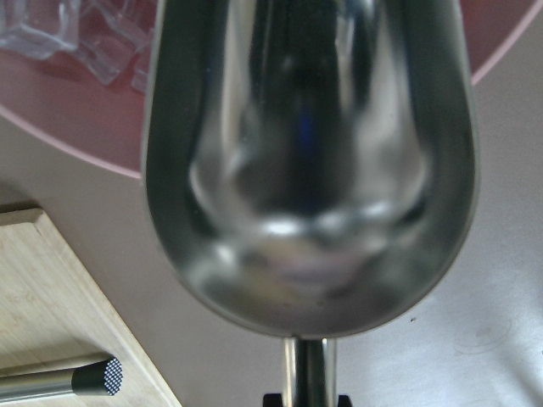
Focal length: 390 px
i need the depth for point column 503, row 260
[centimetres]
Roughly 34.0 cm.
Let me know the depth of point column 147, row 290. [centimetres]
Point column 147, row 290 sits about 33.6 cm away.
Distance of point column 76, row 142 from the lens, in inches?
Looks like 5.6 in.
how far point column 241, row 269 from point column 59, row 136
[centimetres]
8.1 cm or so.
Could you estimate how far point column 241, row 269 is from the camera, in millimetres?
Around 119 mm.
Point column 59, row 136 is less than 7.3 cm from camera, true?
no
